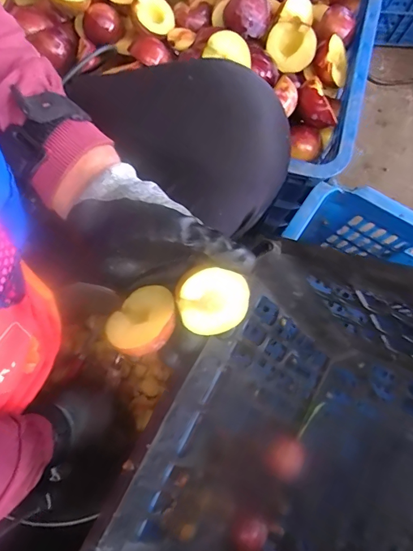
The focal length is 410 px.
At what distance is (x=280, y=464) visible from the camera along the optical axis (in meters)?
0.509

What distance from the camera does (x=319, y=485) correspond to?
1.640ft

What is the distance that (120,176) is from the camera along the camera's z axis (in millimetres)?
279

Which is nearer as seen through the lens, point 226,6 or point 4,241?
point 4,241

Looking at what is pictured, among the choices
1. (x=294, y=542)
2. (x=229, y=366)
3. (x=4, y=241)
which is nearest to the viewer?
(x=4, y=241)

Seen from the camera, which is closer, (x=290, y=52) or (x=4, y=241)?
(x=4, y=241)

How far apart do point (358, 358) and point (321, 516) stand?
0.641ft

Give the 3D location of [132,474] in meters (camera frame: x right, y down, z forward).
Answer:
(-0.064, 0.171, 0.351)

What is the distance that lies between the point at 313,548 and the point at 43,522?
293 mm

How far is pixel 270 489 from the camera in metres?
0.498

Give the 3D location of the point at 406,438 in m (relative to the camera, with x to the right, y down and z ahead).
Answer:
(0.239, 0.195, 0.489)

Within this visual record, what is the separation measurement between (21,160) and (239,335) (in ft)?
0.795

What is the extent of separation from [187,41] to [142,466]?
46.2 centimetres

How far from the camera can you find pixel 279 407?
0.499 meters

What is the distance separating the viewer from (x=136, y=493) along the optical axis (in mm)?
357

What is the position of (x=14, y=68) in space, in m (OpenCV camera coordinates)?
(-0.131, -0.141, 0.279)

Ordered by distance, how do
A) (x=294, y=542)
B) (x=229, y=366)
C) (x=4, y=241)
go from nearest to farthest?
(x=4, y=241) < (x=229, y=366) < (x=294, y=542)

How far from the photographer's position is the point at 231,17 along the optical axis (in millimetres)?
479

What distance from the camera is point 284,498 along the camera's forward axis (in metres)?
0.494

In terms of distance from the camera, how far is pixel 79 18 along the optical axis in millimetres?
487

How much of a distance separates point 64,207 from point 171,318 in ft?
0.368

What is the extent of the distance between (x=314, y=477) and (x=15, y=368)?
0.373 meters

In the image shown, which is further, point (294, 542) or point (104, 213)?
point (294, 542)
